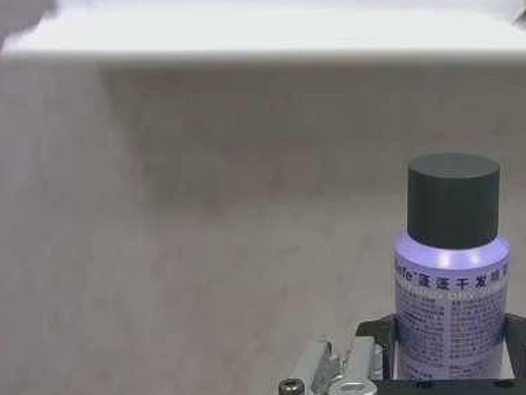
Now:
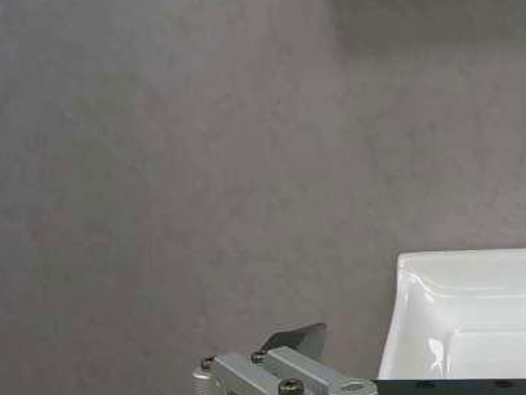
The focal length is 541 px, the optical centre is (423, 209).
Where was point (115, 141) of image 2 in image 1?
out of view
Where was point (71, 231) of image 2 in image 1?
out of view
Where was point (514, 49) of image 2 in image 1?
[386, 201]
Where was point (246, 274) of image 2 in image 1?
out of view
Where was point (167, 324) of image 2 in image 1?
out of view
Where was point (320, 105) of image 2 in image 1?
[124, 273]
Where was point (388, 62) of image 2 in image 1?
[221, 217]
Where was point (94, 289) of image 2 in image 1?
out of view
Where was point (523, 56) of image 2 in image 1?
[398, 208]
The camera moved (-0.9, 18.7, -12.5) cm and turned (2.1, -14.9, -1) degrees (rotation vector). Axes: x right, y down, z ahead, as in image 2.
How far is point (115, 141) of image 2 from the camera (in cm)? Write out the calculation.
Match in image 1: out of view, so can't triangulate
Depth ≈ 64.6 cm
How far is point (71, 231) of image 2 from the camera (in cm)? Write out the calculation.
Match in image 1: out of view, so can't triangulate
Depth ≈ 68.2 cm
